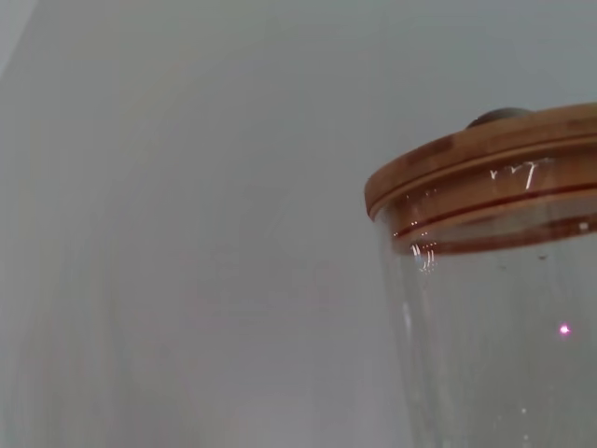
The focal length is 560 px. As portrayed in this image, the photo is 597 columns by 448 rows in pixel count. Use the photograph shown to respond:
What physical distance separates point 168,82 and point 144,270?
270 mm

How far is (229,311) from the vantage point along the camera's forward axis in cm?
69.9

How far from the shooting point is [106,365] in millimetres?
891

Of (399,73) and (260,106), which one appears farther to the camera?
(260,106)

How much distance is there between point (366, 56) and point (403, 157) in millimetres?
213

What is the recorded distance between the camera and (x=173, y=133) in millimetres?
785

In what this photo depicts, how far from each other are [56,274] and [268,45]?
2.144 feet

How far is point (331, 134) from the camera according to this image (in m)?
0.502

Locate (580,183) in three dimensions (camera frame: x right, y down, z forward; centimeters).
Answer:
(10.9, -1.7, 22.6)

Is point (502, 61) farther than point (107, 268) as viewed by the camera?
No

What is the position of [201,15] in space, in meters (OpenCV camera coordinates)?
(-0.133, -0.269, 0.728)

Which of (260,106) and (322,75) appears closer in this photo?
(322,75)

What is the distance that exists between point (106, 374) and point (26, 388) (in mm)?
322

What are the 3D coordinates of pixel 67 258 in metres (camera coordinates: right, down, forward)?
(-0.415, 0.056, 0.995)

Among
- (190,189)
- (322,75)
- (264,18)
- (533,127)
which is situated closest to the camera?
(533,127)

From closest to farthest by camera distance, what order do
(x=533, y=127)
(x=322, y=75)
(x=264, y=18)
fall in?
(x=533, y=127) → (x=322, y=75) → (x=264, y=18)

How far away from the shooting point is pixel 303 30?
19.86 inches

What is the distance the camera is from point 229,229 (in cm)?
69.8

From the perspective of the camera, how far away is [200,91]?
74.3 centimetres

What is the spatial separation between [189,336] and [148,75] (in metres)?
0.384

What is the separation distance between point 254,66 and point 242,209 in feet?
0.545

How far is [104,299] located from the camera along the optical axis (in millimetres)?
899

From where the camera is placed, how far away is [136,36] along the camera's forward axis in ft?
2.818
